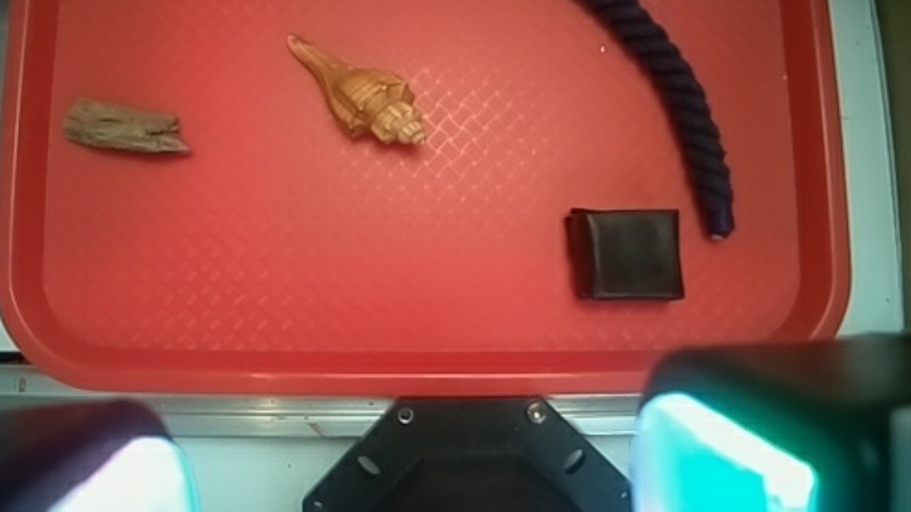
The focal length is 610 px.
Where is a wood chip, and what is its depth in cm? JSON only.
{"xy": [126, 129], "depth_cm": 27.8}
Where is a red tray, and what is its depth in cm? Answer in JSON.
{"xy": [417, 308], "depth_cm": 29.1}
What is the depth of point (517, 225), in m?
0.295
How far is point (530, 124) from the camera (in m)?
0.299
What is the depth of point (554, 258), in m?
0.294
